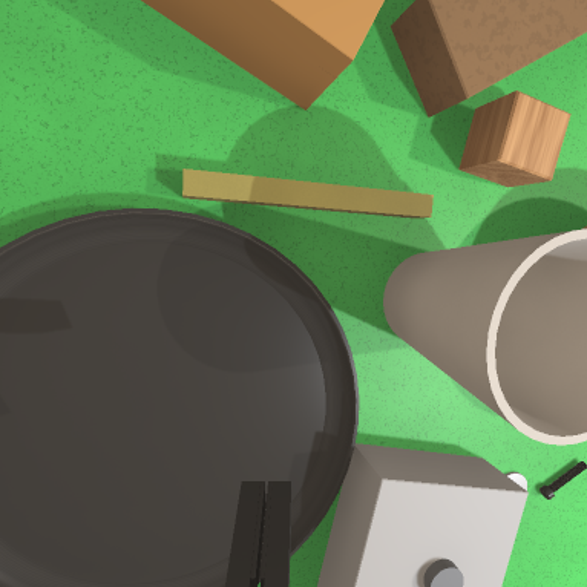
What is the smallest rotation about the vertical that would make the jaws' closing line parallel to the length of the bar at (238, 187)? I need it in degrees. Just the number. 3
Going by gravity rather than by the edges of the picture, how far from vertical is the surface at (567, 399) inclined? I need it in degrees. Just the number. 7
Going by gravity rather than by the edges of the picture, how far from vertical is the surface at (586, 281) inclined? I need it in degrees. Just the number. 7
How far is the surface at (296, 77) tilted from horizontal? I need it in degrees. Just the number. 90
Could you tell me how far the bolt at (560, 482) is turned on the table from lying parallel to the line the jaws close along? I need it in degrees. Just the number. 29
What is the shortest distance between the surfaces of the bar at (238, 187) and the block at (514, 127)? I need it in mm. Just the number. 26
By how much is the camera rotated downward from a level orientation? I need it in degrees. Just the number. 75
